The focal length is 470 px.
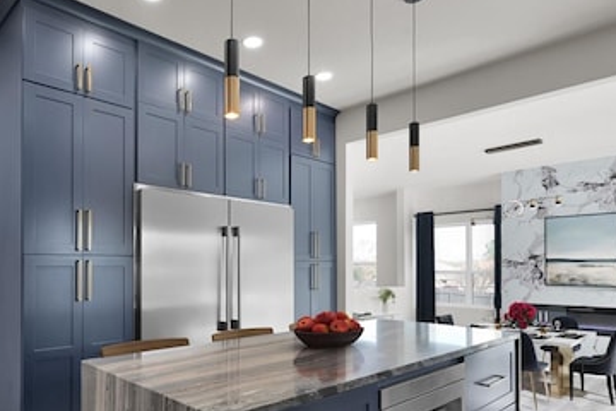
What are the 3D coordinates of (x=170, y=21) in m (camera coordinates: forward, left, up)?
(3.24, 0.96, 1.24)

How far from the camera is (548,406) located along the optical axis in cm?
474

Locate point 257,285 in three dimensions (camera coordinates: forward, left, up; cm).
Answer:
(391, 44, -68)

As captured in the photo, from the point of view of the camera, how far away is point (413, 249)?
955 centimetres

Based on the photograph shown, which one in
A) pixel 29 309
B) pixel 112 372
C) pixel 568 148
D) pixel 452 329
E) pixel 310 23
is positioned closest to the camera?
pixel 112 372

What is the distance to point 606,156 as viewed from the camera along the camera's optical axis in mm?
7064

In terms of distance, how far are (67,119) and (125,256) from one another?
3.11 ft

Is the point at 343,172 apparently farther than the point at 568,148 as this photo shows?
No

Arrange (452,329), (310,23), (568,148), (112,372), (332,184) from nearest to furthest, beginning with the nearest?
1. (112,372)
2. (452,329)
3. (310,23)
4. (332,184)
5. (568,148)

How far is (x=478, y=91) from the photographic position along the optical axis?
4.38m

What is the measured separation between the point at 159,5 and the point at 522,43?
265 centimetres

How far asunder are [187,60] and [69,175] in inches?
54.8

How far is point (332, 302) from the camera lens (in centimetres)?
494

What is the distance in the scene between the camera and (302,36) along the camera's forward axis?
3.63m

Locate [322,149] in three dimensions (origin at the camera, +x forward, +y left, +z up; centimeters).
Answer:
(507, -10, 55)

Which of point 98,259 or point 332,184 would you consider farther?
point 332,184

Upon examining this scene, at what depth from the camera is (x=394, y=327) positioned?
114 inches

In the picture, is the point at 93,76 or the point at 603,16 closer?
the point at 93,76

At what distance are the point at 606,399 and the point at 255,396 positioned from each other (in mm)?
5133

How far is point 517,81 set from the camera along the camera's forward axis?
13.8 feet

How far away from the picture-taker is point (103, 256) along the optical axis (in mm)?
2862

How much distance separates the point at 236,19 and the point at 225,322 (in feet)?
7.12

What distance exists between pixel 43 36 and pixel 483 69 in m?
3.40
